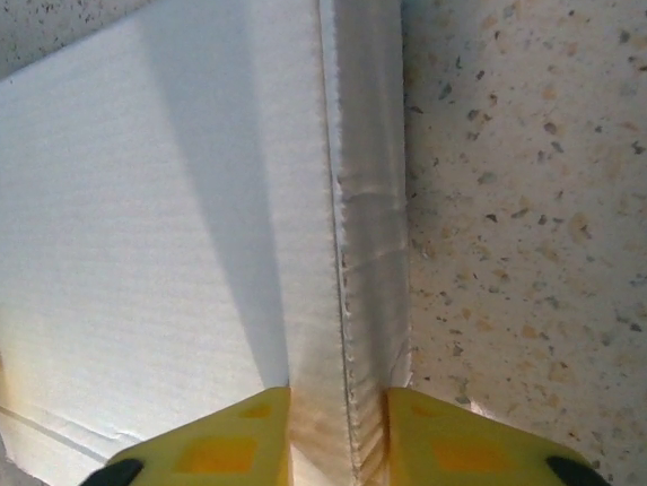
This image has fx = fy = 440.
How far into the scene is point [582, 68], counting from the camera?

I'd say 0.079 meters.

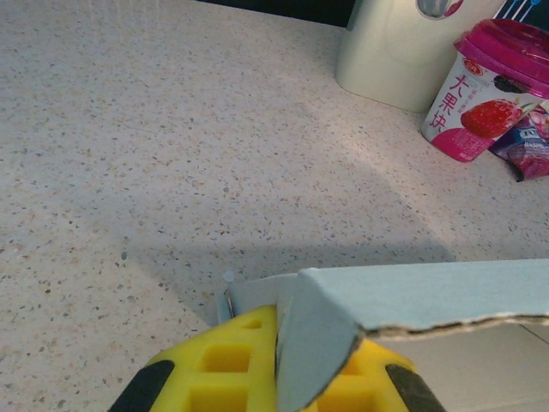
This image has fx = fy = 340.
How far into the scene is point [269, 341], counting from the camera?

I'd say 0.071 meters.

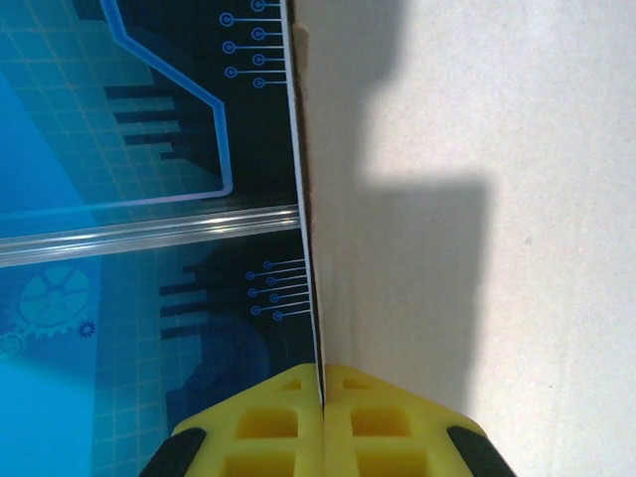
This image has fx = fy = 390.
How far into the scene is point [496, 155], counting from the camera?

I'd say 0.104 meters.

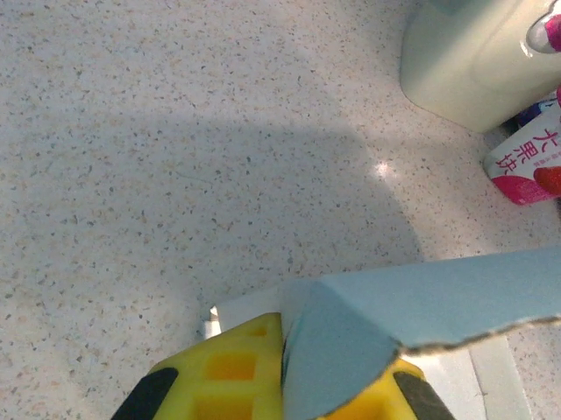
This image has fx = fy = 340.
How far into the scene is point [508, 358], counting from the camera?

I'd say 0.243 meters.

